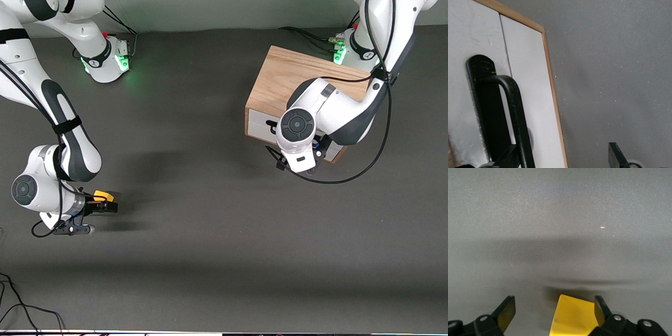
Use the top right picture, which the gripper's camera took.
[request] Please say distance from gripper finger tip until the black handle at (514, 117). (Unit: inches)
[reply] 2.7
